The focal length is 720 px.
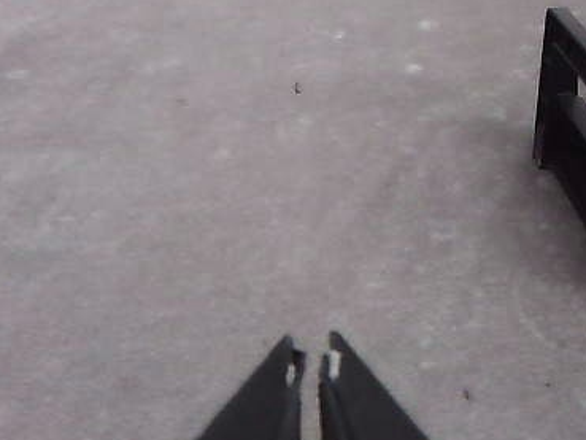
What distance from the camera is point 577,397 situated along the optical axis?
0.819 feet

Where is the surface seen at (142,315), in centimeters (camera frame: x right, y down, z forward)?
(-6.4, 4.1, 31.3)

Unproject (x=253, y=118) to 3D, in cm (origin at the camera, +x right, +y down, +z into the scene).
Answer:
(-2.5, -6.3, 44.6)

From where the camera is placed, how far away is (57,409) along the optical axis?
277 mm

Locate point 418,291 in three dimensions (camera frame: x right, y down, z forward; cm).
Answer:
(5.3, 3.0, 30.2)

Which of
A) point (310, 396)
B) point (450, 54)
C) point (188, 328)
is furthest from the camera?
point (450, 54)

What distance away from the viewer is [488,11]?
0.536 meters

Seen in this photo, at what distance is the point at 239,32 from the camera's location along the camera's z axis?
1.864 feet

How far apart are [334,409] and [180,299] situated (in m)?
0.228

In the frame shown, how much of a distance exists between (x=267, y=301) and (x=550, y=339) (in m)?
0.114

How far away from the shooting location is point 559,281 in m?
0.296

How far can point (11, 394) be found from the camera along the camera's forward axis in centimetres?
28.6

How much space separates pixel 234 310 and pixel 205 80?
23.8 cm

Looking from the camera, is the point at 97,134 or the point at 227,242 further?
the point at 97,134

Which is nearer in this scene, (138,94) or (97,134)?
(97,134)

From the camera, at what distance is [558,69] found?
33.7 centimetres

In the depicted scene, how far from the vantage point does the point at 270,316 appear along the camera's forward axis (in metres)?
0.301

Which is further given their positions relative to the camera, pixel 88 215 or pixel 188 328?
pixel 88 215

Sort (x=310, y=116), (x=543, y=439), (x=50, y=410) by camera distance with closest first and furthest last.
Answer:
(x=543, y=439) < (x=50, y=410) < (x=310, y=116)

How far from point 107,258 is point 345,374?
0.850 feet

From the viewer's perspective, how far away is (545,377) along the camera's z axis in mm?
259

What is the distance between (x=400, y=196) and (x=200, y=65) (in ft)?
0.742

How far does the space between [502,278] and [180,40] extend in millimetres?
359
